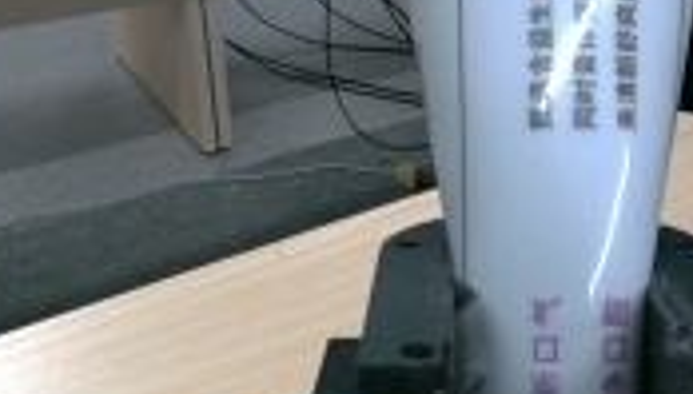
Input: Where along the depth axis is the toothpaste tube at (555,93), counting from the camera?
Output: 0.3 ft
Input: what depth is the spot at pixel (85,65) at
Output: 6.8 ft
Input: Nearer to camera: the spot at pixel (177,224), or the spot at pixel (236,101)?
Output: the spot at pixel (177,224)
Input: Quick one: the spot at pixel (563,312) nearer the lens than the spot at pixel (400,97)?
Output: yes
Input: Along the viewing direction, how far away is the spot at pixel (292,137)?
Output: 5.9 ft
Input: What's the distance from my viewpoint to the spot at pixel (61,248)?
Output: 4.9 ft
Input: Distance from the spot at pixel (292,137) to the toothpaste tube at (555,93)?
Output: 5.7 ft
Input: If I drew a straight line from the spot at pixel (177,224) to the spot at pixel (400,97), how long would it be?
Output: 2.0 ft
